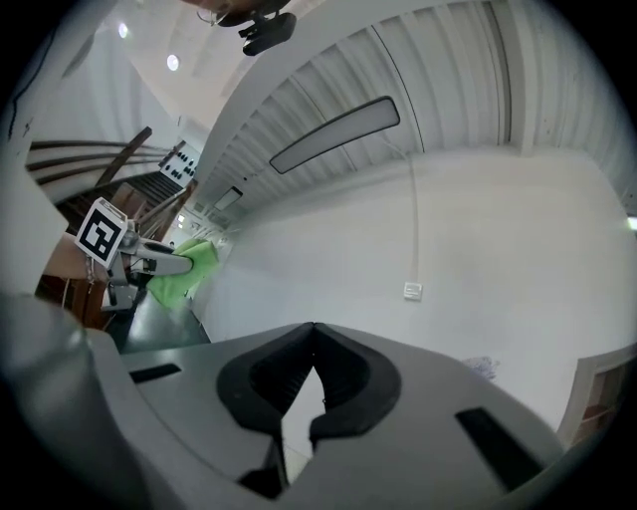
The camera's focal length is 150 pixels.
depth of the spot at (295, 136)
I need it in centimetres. about 139.1 cm
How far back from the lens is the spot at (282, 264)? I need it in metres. about 1.567 m
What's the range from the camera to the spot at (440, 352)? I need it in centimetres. about 50.1 cm
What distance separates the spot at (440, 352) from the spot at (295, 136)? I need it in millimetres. about 2075 mm
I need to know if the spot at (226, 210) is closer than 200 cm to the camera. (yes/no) no
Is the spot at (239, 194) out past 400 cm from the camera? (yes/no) no
